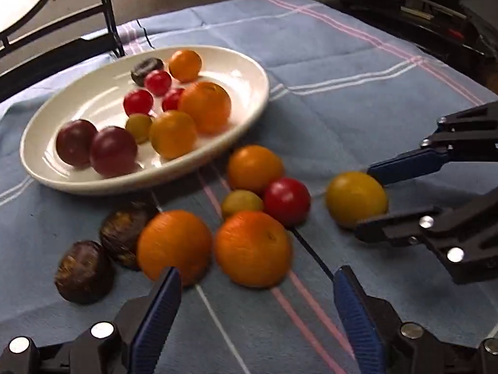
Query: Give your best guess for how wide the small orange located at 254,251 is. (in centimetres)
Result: 4.2 cm
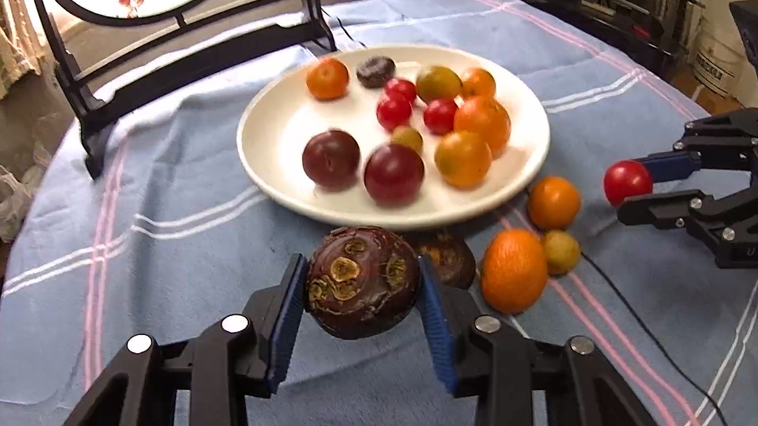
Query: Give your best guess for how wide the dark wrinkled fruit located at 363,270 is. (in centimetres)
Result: 3.8 cm
